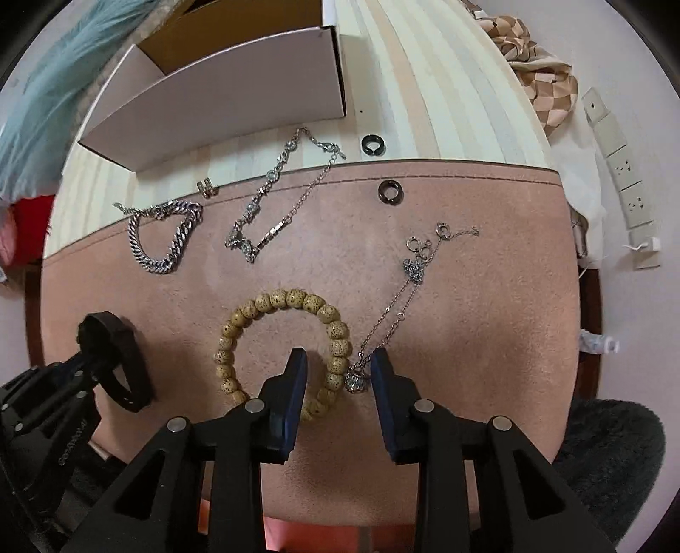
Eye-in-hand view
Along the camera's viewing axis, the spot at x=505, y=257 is 12.5 centimeters out.
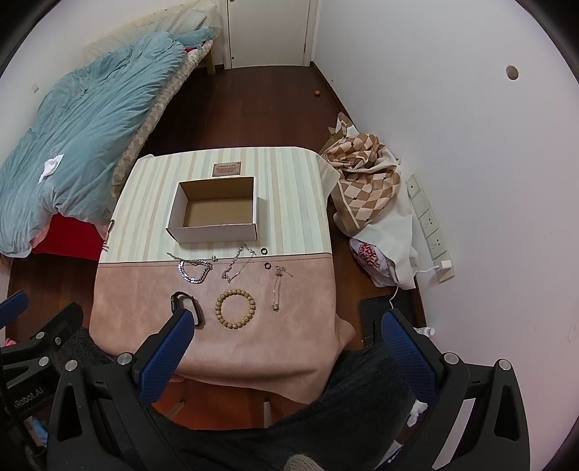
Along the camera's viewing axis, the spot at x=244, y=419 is 64.5 centimeters out.
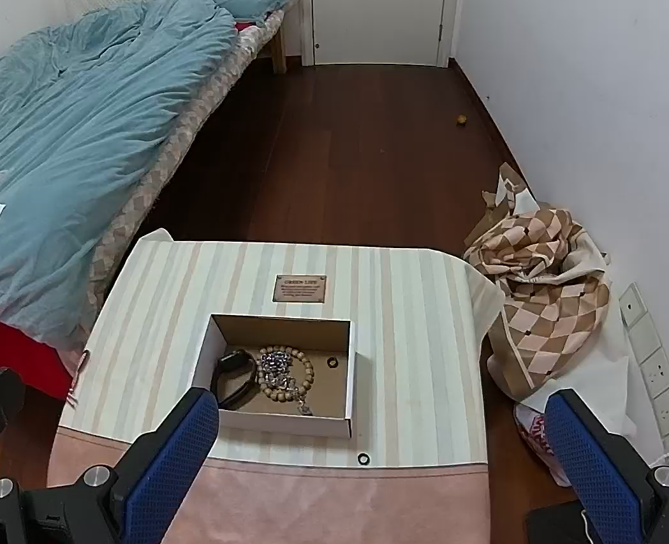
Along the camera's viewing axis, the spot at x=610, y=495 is 6.2 centimeters out.
